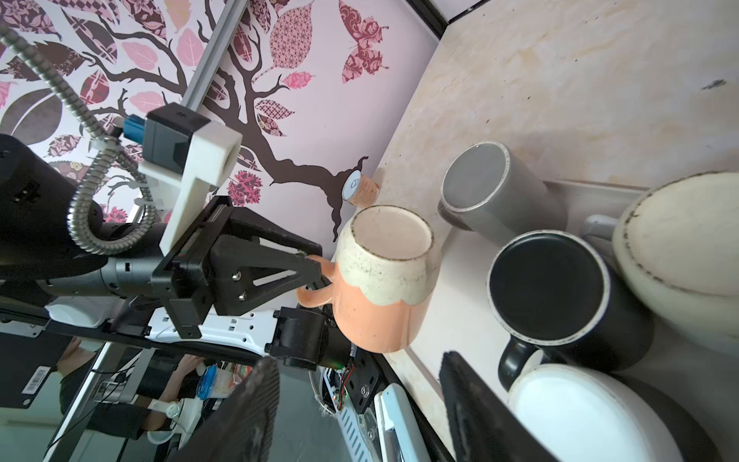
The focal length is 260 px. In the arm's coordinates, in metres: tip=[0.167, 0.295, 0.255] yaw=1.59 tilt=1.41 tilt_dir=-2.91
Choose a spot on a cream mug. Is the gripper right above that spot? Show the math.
Cream mug: at (383, 273)
Going straight down, the gripper lands at: (542, 425)
Error right in the image ≈ -0.027 m
Error up in the image ≈ 0.076 m
Image right, in the arm's axes = (cos(yaw), sin(yaw)) = (cos(1.59), sin(1.59)) = (-0.019, 1.000)
Image up, in the arm's axes = (-sin(yaw), cos(yaw)) = (-1.000, -0.019)
Move = error right × image right + error up × image up = -0.027 × (-0.019, 1.000) + 0.076 × (-1.000, -0.019) = (-0.075, -0.028) m
Target = tip + move = (0.167, 0.295) + (-0.075, -0.028) = (0.092, 0.267) m
Length of the move = √((-0.075)² + (-0.028)²) = 0.080 m
Lined up (within 0.02 m)? 0.080 ≥ 0.02, so no
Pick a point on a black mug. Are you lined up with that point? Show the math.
Black mug: at (568, 310)
Going straight down, the gripper lands at: (542, 425)
Error right in the image ≈ 0.043 m
Error up in the image ≈ 0.050 m
Image right, in the arm's axes = (cos(yaw), sin(yaw)) = (cos(1.59), sin(1.59)) = (-0.019, 1.000)
Image up, in the arm's axes = (-sin(yaw), cos(yaw)) = (-1.000, -0.019)
Move = error right × image right + error up × image up = 0.043 × (-0.019, 1.000) + 0.050 × (-1.000, -0.019) = (-0.051, 0.042) m
Target = tip + move = (0.167, 0.295) + (-0.051, 0.042) = (0.116, 0.337) m
Length of the move = √((-0.051)² + 0.042²) = 0.066 m
Lined up (within 0.02 m)? 0.066 ≥ 0.02, so no
